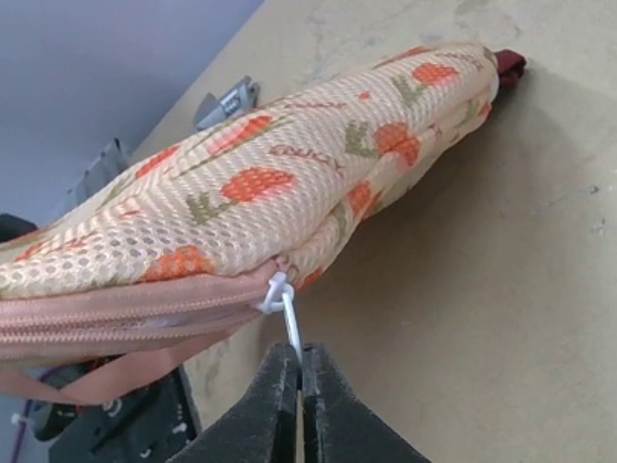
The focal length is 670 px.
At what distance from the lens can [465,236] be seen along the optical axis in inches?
13.04

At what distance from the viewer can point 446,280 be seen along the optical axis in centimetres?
32.5

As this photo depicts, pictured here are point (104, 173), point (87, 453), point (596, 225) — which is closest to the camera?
point (596, 225)

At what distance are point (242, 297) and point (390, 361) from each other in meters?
0.18

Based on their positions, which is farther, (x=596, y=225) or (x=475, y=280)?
(x=475, y=280)

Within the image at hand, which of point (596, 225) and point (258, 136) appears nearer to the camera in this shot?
point (258, 136)

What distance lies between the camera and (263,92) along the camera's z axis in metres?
0.57

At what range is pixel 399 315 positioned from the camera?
333mm

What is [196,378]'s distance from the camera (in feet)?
1.38

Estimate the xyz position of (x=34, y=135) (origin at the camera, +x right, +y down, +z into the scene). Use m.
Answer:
(-0.289, -0.100, 0.708)

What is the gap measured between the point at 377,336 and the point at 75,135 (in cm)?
50.6

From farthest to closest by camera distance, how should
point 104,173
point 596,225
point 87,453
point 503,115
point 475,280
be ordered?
point 104,173, point 87,453, point 503,115, point 475,280, point 596,225

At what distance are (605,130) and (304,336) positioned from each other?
0.611 feet

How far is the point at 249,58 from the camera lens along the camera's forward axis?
62.5cm

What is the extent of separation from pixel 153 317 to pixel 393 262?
8.84 inches

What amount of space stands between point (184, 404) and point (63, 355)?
0.903 feet

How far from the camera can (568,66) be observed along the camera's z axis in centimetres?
34.6

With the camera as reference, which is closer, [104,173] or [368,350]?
[368,350]

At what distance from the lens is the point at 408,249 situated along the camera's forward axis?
35.3cm

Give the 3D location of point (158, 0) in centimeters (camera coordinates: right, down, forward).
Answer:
(-15.0, -22.9, 68.2)

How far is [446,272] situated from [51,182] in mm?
550

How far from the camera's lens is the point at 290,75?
1.802 feet

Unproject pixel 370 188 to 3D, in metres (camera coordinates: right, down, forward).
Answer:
(0.019, -0.013, 0.207)
